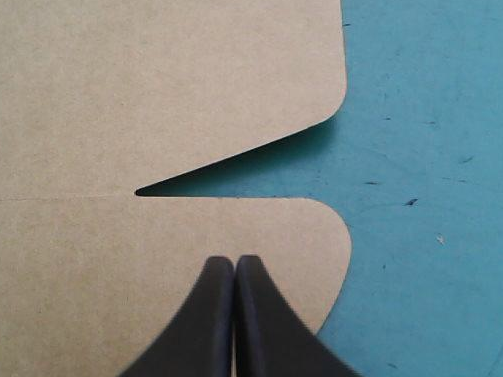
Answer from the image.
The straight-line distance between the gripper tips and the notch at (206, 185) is 4 inches.
